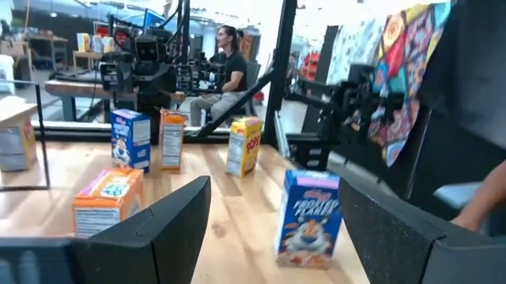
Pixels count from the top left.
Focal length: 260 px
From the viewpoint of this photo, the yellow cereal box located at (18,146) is 0.466 m away.
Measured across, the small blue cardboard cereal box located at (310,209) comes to 0.077 m.
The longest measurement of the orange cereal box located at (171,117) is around 0.130 m.
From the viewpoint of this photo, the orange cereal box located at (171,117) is 0.537 m away.
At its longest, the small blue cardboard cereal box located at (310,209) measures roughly 0.129 m.
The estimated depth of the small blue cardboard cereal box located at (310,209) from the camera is 0.315 m.
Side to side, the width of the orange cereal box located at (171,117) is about 0.046 m.
